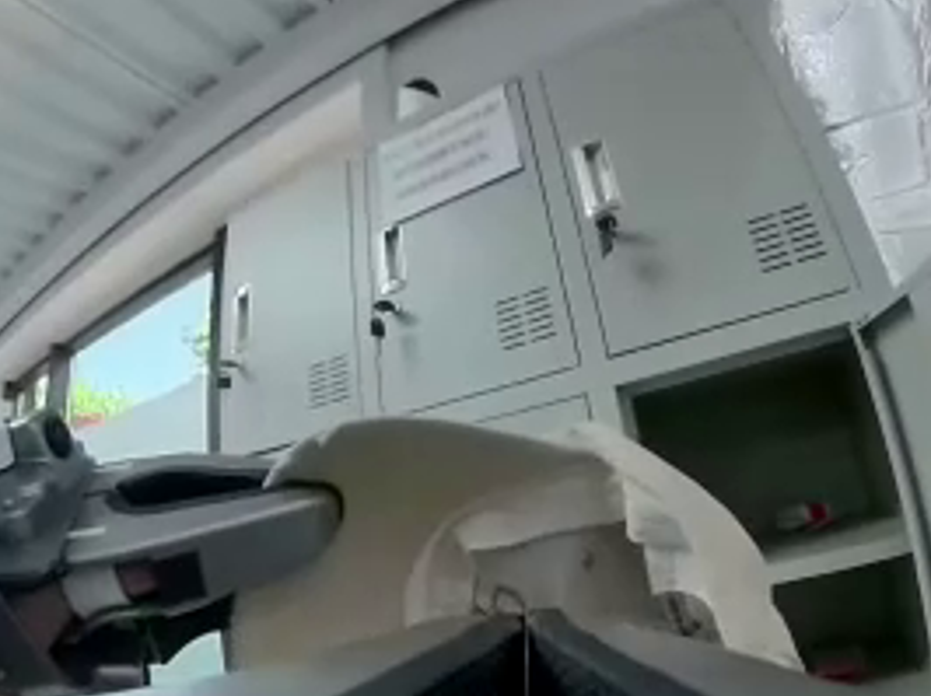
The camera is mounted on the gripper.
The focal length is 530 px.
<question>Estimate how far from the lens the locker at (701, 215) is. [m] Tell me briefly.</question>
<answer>It's about 0.541 m away.</answer>
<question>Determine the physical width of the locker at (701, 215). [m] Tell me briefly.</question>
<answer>That'd be about 0.263 m.</answer>
